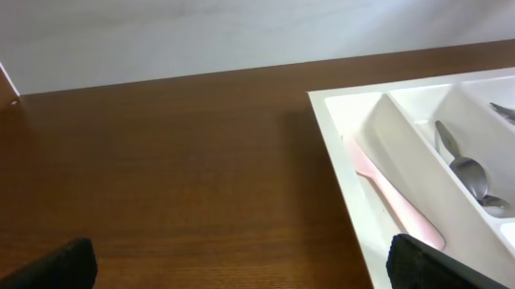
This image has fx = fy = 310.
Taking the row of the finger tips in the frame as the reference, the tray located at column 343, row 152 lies above it.
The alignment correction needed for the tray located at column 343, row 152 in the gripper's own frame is 3.9 inches to the right and 2.9 inches down.
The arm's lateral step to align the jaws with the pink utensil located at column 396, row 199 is 5.9 inches to the right.
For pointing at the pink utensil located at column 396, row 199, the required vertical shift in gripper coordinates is down.
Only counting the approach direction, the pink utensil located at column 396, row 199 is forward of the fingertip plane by 7.0 inches.
